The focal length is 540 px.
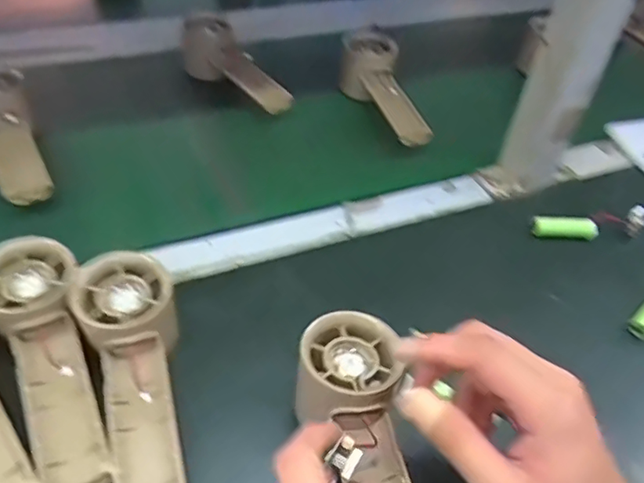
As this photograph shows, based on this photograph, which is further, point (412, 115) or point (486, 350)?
point (412, 115)

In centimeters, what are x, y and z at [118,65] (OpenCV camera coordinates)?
(-21.8, -18.9, 58.2)

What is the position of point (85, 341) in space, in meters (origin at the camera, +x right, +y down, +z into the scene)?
(-0.143, 0.060, 0.328)

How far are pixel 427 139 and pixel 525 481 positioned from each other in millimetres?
351

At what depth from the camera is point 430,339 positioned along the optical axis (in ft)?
0.84

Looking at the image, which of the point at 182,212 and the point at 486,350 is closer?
the point at 486,350

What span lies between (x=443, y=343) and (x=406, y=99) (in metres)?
0.35

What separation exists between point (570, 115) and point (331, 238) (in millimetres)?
225

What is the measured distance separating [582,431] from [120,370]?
0.24 m

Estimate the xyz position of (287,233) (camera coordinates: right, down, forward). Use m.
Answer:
(-0.029, -0.007, 0.452)

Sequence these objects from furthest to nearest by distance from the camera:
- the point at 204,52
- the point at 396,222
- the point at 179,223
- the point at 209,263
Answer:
the point at 204,52 > the point at 179,223 > the point at 396,222 > the point at 209,263

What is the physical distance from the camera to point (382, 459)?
0.28 meters

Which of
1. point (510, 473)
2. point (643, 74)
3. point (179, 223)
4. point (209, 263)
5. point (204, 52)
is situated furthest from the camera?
point (643, 74)

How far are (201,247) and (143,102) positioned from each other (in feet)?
0.85

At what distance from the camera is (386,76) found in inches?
22.62

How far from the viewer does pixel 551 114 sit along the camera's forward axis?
429 mm

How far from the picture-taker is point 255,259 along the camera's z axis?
1.415ft

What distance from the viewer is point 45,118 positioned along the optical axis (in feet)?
1.87

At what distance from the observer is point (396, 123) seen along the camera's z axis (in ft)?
1.72

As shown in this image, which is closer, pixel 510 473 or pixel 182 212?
pixel 510 473

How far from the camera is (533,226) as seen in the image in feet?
1.53

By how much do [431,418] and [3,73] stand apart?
0.47m

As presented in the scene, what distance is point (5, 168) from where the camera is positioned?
43.3 centimetres
